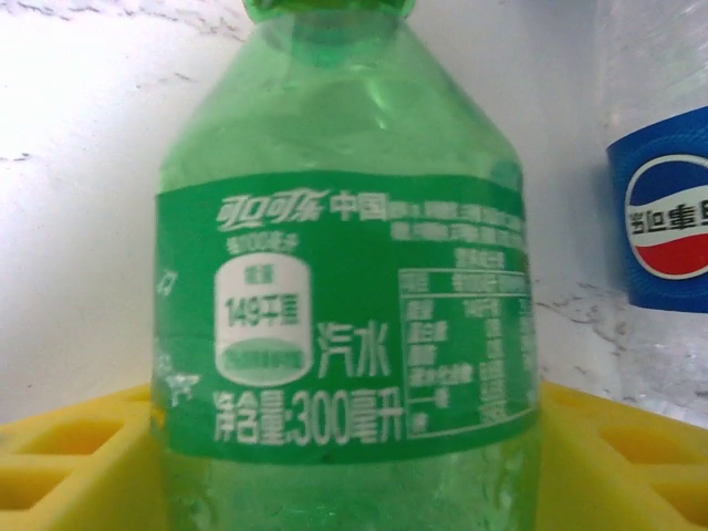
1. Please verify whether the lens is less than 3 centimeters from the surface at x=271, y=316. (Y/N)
N
